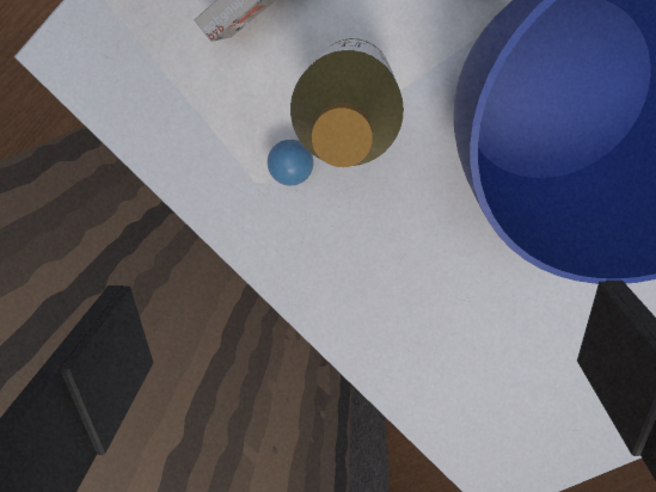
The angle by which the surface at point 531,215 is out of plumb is 9 deg.
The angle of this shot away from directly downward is 29 deg.
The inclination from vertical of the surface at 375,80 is 29 deg.
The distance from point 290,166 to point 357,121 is 18 cm.
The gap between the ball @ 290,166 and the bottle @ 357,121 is 3 cm.
